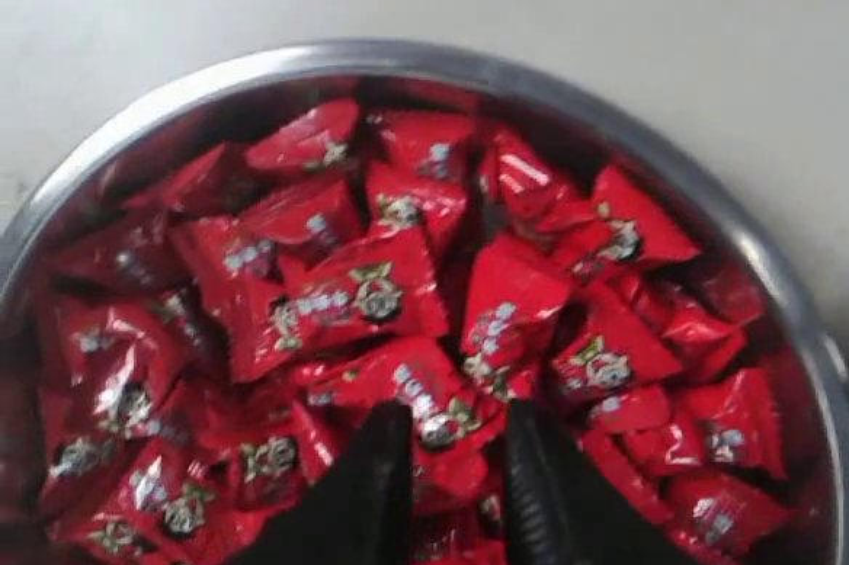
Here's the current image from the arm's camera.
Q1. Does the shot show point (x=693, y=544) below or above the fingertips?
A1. Below.

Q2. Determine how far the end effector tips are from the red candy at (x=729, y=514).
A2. 10.1 centimetres.

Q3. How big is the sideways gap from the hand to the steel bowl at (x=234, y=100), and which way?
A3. 5.5 centimetres to the left.

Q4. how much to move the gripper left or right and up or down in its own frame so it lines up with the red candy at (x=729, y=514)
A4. 7.0 centimetres to the right / 5.5 centimetres down.

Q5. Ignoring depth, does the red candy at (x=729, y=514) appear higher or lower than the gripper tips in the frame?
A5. Lower.

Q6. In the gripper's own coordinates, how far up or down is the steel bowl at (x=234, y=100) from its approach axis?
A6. 4.6 centimetres up.

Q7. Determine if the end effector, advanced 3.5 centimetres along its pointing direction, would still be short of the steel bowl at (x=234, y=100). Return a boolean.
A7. True

